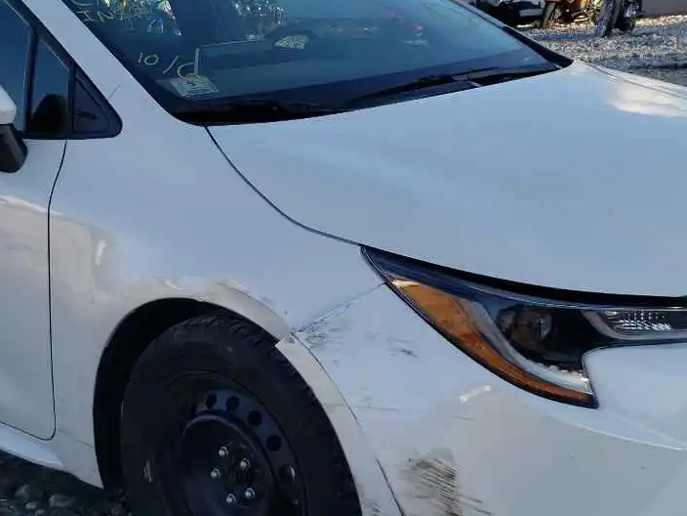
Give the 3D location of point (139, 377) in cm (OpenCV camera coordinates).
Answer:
(-46, 27, 273)

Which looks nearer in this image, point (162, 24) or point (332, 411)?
point (332, 411)

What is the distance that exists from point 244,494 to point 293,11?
145 centimetres

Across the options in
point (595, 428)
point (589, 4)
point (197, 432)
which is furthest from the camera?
point (589, 4)

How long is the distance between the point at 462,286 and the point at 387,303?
146 mm

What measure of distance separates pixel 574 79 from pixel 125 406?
1496 millimetres

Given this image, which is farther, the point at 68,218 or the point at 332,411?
the point at 68,218

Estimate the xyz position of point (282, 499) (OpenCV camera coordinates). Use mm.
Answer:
(-130, 514, 2572)

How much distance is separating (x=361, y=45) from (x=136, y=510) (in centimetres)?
138

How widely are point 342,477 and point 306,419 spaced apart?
5.3 inches

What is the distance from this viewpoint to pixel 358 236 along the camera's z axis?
7.91ft

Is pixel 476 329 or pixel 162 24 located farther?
pixel 162 24

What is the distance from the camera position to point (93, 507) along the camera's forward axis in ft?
11.5

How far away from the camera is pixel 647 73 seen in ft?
39.1

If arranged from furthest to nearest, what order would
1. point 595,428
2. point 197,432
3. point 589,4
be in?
point 589,4
point 197,432
point 595,428

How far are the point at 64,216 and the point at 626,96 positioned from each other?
1.48 m

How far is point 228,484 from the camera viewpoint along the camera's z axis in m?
2.70

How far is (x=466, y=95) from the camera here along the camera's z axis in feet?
10.0

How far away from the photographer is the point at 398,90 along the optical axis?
3.06 meters

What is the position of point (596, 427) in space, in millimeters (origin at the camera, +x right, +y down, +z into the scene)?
(455, 305, 2207)

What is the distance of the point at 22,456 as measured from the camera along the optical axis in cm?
310

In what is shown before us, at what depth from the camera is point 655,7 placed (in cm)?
2232

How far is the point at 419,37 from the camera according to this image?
3479 millimetres
